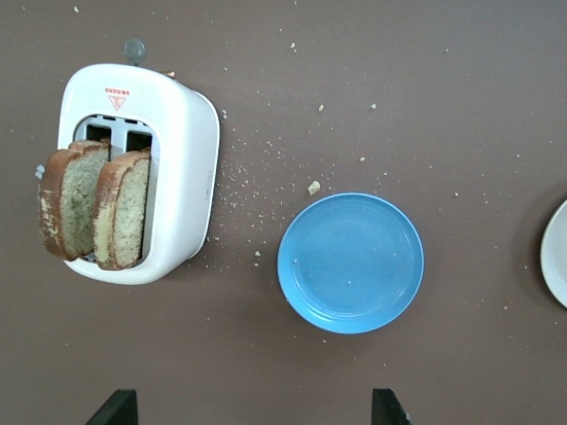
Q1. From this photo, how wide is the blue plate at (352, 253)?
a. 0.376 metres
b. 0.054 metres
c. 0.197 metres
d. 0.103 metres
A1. c. 0.197 metres

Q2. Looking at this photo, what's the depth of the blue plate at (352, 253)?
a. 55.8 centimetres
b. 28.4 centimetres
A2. a. 55.8 centimetres

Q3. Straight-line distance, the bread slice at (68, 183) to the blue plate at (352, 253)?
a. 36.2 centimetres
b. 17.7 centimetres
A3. a. 36.2 centimetres

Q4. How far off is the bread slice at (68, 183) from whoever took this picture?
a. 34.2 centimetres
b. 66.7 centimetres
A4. a. 34.2 centimetres

